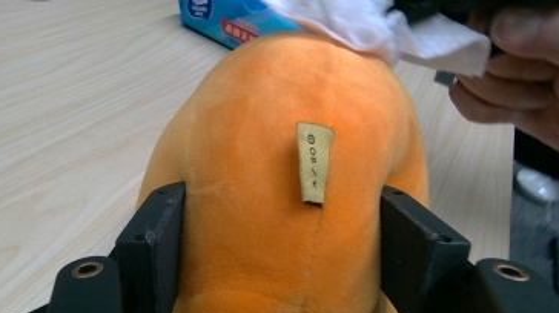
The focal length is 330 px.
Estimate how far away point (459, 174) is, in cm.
27.6
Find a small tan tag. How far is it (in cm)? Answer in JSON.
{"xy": [315, 163], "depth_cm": 7.8}
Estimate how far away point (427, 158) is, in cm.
28.4
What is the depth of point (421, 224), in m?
0.072
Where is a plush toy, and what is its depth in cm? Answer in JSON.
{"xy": [281, 191], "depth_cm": 7.8}
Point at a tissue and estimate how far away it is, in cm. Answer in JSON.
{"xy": [395, 29], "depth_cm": 12.2}
